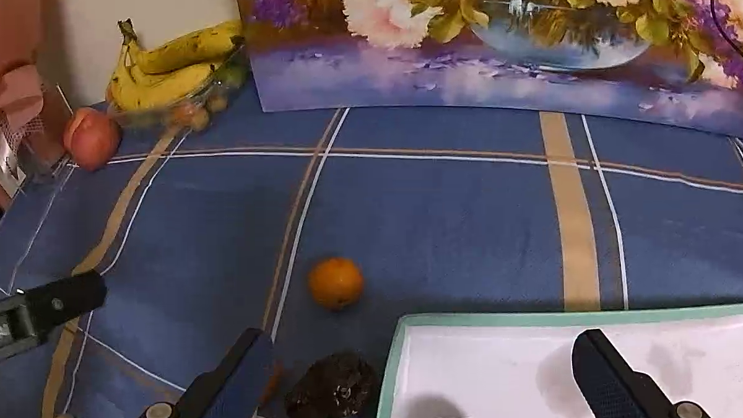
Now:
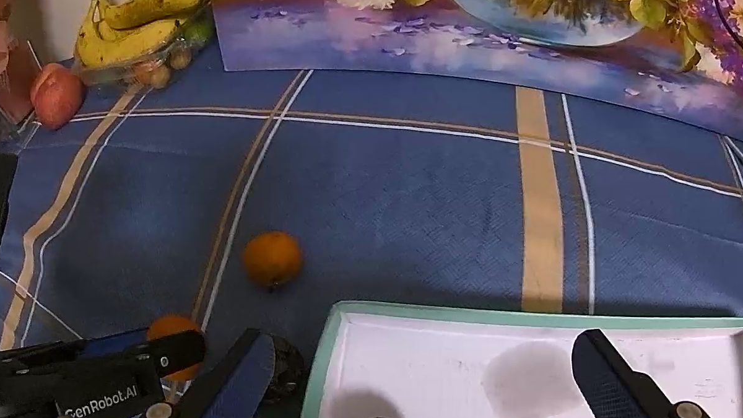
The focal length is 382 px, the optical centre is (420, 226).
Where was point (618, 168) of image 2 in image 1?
[638, 178]
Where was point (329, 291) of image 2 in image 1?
[392, 309]
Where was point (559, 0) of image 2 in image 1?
[572, 28]
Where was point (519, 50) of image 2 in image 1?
[539, 78]
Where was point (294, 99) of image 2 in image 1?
[335, 136]
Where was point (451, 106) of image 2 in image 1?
[483, 134]
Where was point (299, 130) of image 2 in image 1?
[344, 165]
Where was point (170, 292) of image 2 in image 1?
[233, 320]
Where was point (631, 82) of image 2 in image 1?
[643, 97]
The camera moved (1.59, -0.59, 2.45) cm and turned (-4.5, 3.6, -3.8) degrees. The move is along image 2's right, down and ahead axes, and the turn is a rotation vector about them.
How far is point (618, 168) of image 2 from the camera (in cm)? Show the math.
Match in image 1: (638, 178)
Lens distortion: too large to triangulate
Depth ≈ 27.0 cm
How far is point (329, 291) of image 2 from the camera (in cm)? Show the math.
Match in image 1: (392, 309)
Lens distortion: small
Without the rotation = (392, 309) rotated by (4.5, -3.6, 3.8) degrees = (364, 276)
Shift in x = 364 − 329 = 35 px
Pixels from centre = 364 − 420 = -56 px
Depth = (focal length × move right − pixels from centre × move ahead) / shift = (382 × 1.59 − (-56) × 2.45) / 35 = (607.38 − (-137.2)) / 35 = 744.58 / 35 = 21.3 cm
